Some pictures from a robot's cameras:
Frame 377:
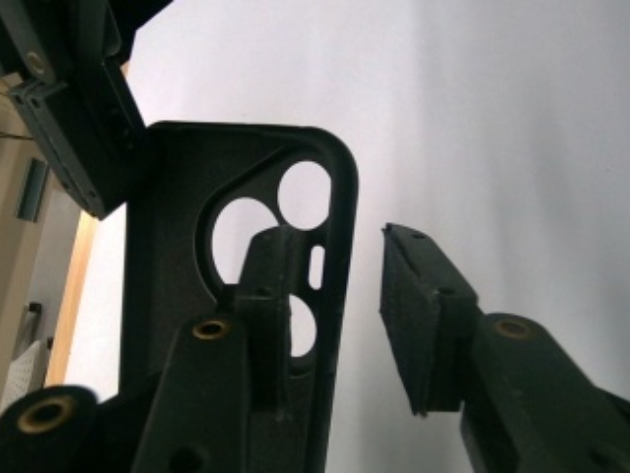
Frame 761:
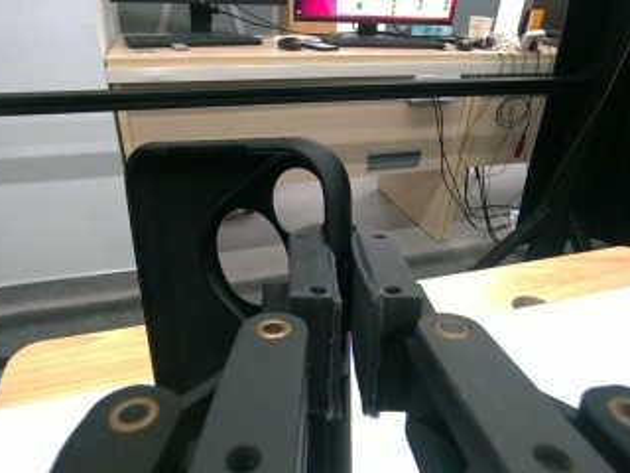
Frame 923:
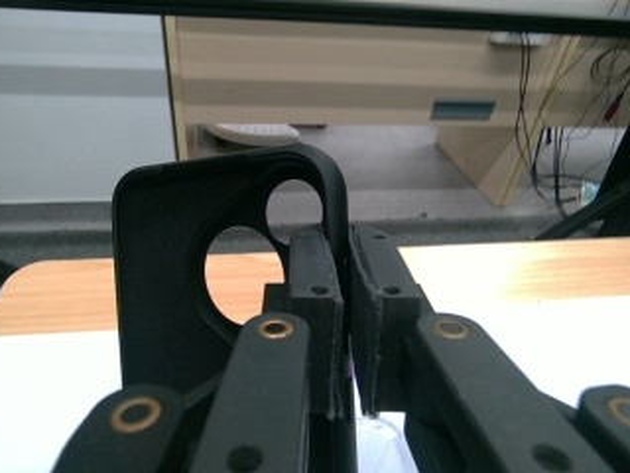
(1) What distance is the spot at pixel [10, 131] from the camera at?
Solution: The image puts the spot at pixel [10, 131] at a depth of 115.2 centimetres.
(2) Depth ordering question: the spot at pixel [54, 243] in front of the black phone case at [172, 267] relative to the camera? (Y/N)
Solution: N
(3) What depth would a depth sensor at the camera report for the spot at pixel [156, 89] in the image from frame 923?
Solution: The spot at pixel [156, 89] in the image from frame 923 appears at a camera distance of 115.5 centimetres.
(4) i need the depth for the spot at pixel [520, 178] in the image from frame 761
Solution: The image puts the spot at pixel [520, 178] in the image from frame 761 at a depth of 187.1 centimetres.
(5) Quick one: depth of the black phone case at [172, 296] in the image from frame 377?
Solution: The estimated depth of the black phone case at [172, 296] in the image from frame 377 from the camera is 13.8 centimetres.
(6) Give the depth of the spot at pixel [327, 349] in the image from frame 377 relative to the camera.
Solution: From the lens, the spot at pixel [327, 349] in the image from frame 377 is about 10.5 centimetres away.
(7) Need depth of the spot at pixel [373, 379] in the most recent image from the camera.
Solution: The range from the camera to the spot at pixel [373, 379] in the most recent image is 8.2 centimetres.
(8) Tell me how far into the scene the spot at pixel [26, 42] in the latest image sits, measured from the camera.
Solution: The image puts the spot at pixel [26, 42] in the latest image at a depth of 103.1 centimetres.
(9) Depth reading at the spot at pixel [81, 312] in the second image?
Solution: Along the camera's viewing axis, the spot at pixel [81, 312] in the second image is 134.8 centimetres out.
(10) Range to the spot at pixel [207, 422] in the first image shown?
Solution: Along the camera's viewing axis, the spot at pixel [207, 422] in the first image shown is 5.3 centimetres out.
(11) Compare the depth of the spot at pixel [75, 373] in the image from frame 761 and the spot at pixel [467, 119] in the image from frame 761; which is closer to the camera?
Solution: Between the spot at pixel [75, 373] in the image from frame 761 and the spot at pixel [467, 119] in the image from frame 761, the one that comes first in depth is the spot at pixel [75, 373] in the image from frame 761.
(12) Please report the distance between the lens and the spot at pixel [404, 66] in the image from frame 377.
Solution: Measured from the camera, the spot at pixel [404, 66] in the image from frame 377 is 25.9 centimetres away.
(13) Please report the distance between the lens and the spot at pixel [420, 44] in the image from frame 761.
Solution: The depth of the spot at pixel [420, 44] in the image from frame 761 is 156.3 centimetres.
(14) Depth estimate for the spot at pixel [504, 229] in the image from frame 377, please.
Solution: The z-distance from the camera to the spot at pixel [504, 229] in the image from frame 377 is 20.1 centimetres.
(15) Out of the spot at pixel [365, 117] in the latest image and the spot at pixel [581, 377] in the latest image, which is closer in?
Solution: Comparing the spot at pixel [365, 117] in the latest image and the spot at pixel [581, 377] in the latest image, the smaller distance from the camera belongs to the spot at pixel [581, 377] in the latest image.
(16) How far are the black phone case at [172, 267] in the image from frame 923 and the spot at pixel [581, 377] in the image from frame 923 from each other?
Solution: The segment joining the black phone case at [172, 267] in the image from frame 923 and the spot at pixel [581, 377] in the image from frame 923 has a length of 28.0 centimetres.
